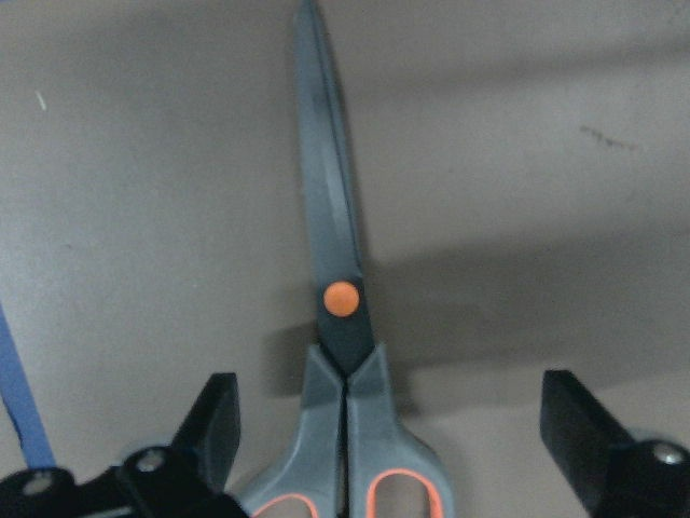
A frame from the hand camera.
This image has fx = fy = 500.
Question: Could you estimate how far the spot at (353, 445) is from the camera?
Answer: Approx. 5.8 in

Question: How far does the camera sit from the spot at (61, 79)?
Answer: Approx. 5.4 in

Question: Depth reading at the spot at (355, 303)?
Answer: Approx. 5.7 in

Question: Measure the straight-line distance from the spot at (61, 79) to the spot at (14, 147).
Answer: Approx. 0.9 in

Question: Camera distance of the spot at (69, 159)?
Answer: Approx. 5.6 in

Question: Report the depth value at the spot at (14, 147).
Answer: Approx. 5.6 in

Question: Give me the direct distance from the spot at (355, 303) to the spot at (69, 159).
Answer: Approx. 3.6 in

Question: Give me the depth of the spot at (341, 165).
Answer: Approx. 5.5 in

